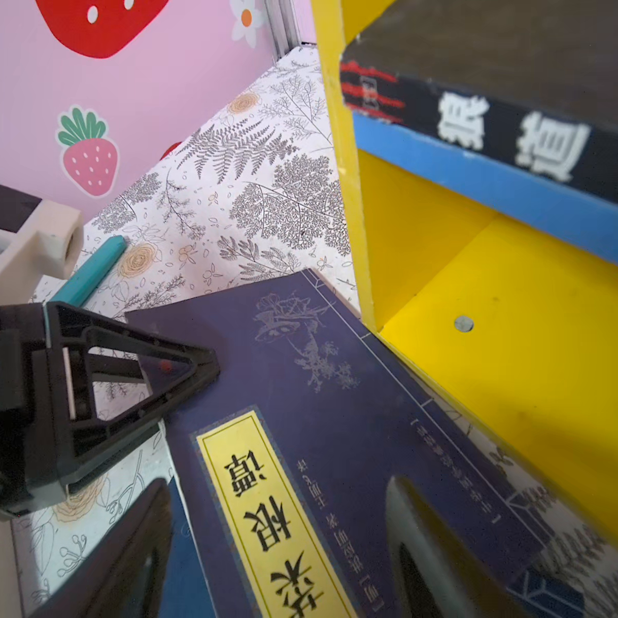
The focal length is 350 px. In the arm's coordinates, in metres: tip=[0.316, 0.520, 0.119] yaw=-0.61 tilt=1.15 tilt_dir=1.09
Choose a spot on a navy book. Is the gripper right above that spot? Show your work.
Navy book: at (312, 419)
Where the gripper would land: (316, 529)
Gap right in the picture ≈ 0.000 m
Gap up in the picture ≈ 0.047 m
Picture right, in the arm's axes = (cos(yaw), sin(yaw)) = (cos(-0.61), sin(-0.61)) = (0.820, -0.573)
Picture up, in the arm's axes = (-sin(yaw), cos(yaw)) = (0.573, 0.820)
Move = gap right × picture right + gap up × picture up = 0.000 × (0.820, -0.573) + 0.047 × (0.573, 0.820) = (0.027, 0.039) m
Target = tip + move = (0.316, 0.520) + (0.027, 0.039) = (0.343, 0.559) m
Length of the move = √(0.027² + 0.039²) = 0.047 m
Lined up (within 0.02 m)? 0.047 ≥ 0.02, so no
